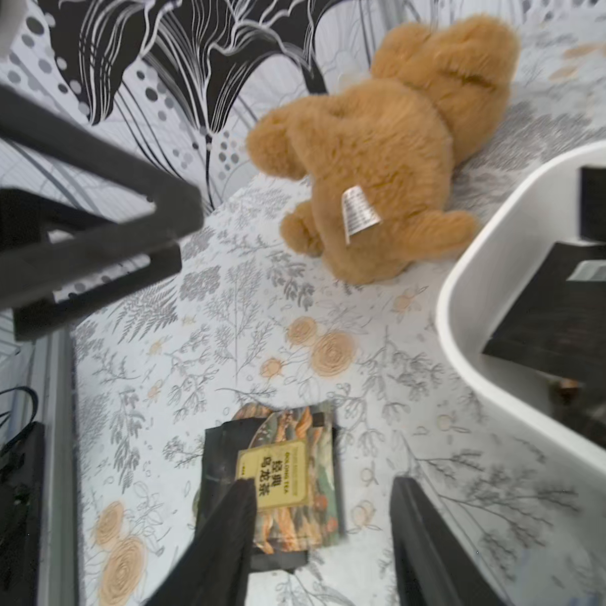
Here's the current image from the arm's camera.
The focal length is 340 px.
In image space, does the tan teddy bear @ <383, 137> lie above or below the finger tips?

The tan teddy bear @ <383, 137> appears above the finger tips in the shot.

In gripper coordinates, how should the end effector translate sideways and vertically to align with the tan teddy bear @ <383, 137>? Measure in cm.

Shift 3.5 cm to the right and 7.9 cm up.

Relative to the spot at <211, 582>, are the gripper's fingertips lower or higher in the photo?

In the photo, the gripper's fingertips appear higher than the spot at <211, 582>.

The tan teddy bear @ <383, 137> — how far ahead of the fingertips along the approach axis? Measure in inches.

It's 6.7 in.

